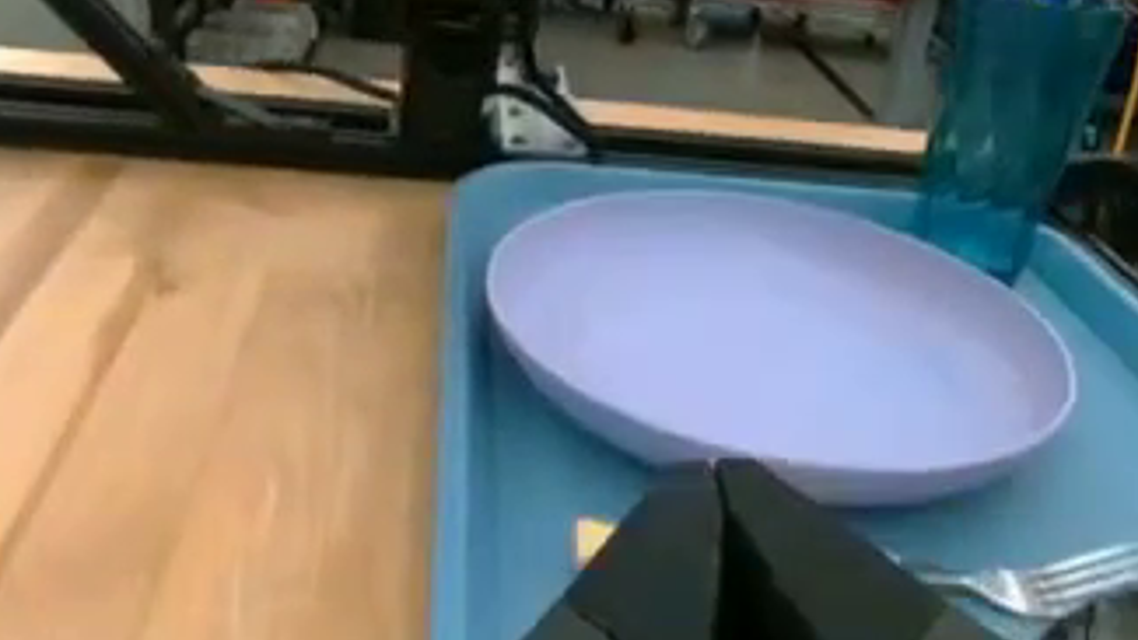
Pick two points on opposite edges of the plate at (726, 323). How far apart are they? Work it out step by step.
Actual span ≈ 23.1 cm
Opposite edges: (488, 282), (1069, 408)
Apparent span = √((1069 - 488)² + (408 - 282)²) = 595 px
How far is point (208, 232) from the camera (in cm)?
53.8
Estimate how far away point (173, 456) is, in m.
0.386
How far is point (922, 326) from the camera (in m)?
0.532
